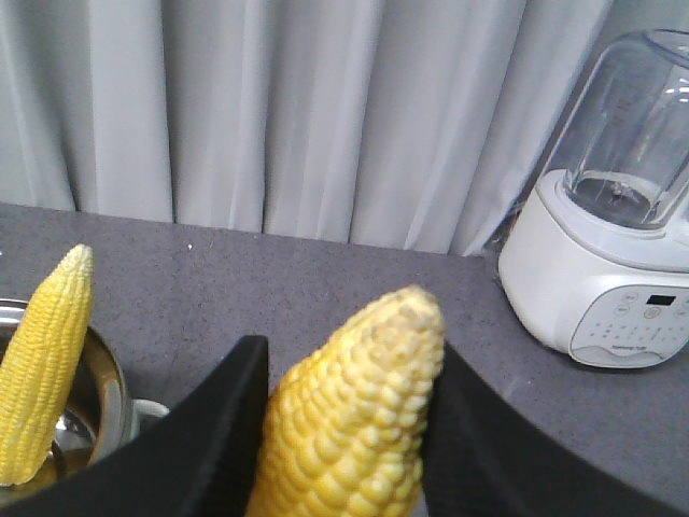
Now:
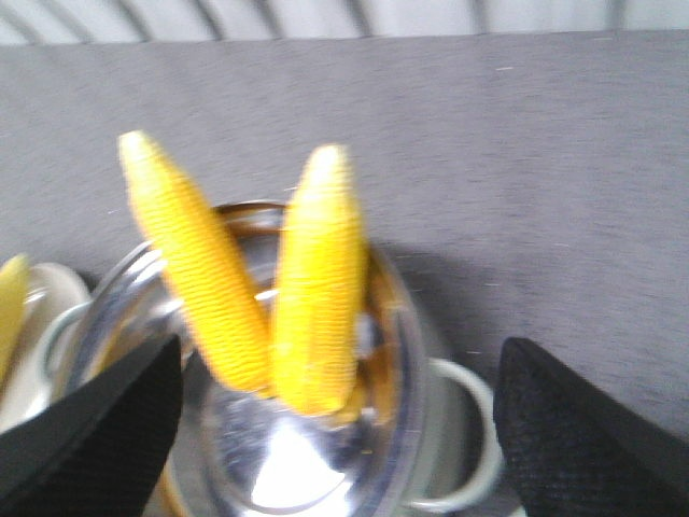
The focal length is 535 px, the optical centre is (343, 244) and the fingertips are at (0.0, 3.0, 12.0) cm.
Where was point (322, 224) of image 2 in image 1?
[60, 298]
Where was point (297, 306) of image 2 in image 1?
[23, 363]
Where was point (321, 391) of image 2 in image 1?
[23, 453]
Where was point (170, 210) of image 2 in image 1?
out of view
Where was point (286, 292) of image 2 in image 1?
[15, 352]
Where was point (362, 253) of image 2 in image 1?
[84, 328]
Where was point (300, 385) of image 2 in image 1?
[6, 443]
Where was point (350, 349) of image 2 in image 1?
[57, 412]
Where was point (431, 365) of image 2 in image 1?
[133, 400]
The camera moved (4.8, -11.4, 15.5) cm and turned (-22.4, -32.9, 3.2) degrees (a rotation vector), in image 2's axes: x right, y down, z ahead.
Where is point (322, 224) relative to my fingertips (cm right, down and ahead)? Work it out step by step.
Same point in image 1: (60, 298)
Lens distortion: small
With the camera's turn undone = (60, 298) rotated by (22.4, 32.9, -3.2) degrees = (387, 91)
Disparity in y = 91 - 224 = -133 px
Pixels from centre = 91 - 244 = -153 px
Depth = (focal length * move down - pixels from centre * move ahead) / disparity = (535 * (-11.4) - (-153) * 15.5) / (-133) = (-6099 - (-2371.5)) / (-133) = -3727.5 / (-133) = 28.0 cm
Right of the camera = (x - centre x) * depth / focal length = (322 - 343) * 28.0 / 535 = -1.1 cm
Down from the camera = (y - centre y) * depth / focal length = (224 - 244) * 28.0 / 535 = -1.0 cm
From the fingertips = (right, down, depth) - fingertips = (-1.1, -1.0, 28.0) - (0.0, 3.0, 12.0) = (-1.1, -4.0, 16.0) cm
Between the fingers? no
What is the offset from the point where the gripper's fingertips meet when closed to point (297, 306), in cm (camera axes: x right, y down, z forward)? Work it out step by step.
Same point in image 1: (23, 363)
Lens distortion: small
With the camera's turn undone = (23, 363) rotated by (22.4, 32.9, -3.2) degrees = (366, 151)
Disparity in y = 151 - 306 = -155 px
Pixels from centre = 151 - 244 = -93 px
Depth = (focal length * move down - pixels from centre * move ahead) / disparity = (535 * (-11.4) - (-93) * 15.5) / (-155) = (-6099 - (-1441.5)) / (-155) = -4657.5 / (-155) = 30.0 cm
Right of the camera = (x - centre x) * depth / focal length = (297 - 343) * 30.0 / 535 = -2.6 cm
Down from the camera = (y - centre y) * depth / focal length = (306 - 244) * 30.0 / 535 = 3.5 cm
From the fingertips = (right, down, depth) - fingertips = (-2.6, 3.5, 30.0) - (0.0, 3.0, 12.0) = (-2.6, 0.5, 18.0) cm
Between the fingers? no
